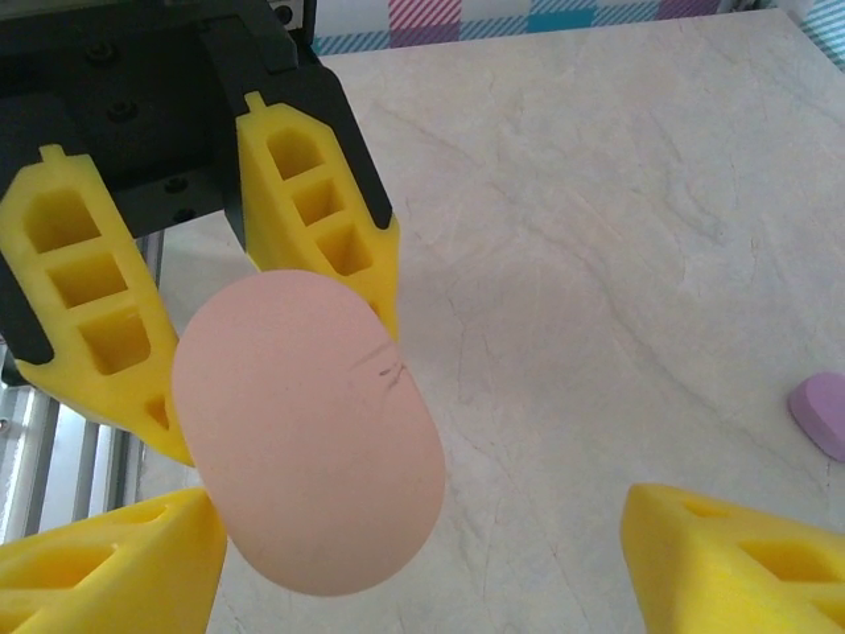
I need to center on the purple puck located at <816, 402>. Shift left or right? Right
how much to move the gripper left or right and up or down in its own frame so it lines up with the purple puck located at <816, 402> Right: 260 mm, down: 125 mm
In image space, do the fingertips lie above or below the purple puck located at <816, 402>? Below
